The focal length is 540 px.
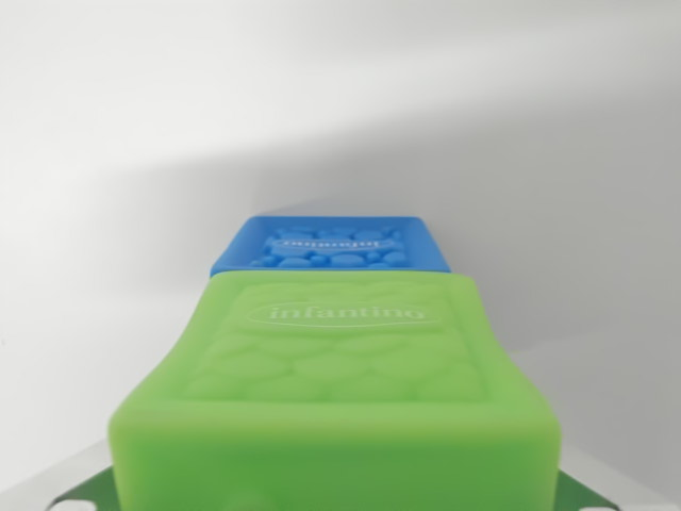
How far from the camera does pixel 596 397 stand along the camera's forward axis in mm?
183

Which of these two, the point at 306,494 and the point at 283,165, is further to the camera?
the point at 283,165

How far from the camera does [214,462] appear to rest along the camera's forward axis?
0.064 m

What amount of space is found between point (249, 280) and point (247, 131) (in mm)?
72

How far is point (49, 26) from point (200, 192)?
2.35 inches

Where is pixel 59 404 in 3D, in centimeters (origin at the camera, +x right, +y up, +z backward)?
(-9.8, -5.0, -18.3)

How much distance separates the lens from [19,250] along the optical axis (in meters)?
0.168

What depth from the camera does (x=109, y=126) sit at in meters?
0.158

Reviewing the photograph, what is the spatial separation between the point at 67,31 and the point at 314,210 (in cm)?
8.4

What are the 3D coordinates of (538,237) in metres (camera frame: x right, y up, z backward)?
(0.059, 0.006, -0.167)

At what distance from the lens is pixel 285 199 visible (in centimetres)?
16.4

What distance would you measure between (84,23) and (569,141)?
14.1 cm

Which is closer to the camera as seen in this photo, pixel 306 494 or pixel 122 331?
pixel 306 494

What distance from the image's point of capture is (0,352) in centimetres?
17.8

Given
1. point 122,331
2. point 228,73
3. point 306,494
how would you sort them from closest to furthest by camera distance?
point 306,494, point 228,73, point 122,331

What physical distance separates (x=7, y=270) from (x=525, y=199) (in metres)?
0.162

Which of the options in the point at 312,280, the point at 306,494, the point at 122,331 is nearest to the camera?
the point at 306,494

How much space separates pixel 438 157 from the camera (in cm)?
16.0

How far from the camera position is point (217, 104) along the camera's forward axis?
6.15 inches

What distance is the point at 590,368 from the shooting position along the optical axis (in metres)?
0.180

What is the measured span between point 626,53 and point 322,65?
0.280 ft

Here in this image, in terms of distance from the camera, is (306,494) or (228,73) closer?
(306,494)

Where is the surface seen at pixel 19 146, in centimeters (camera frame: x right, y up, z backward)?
(-9.6, 3.2, -15.9)
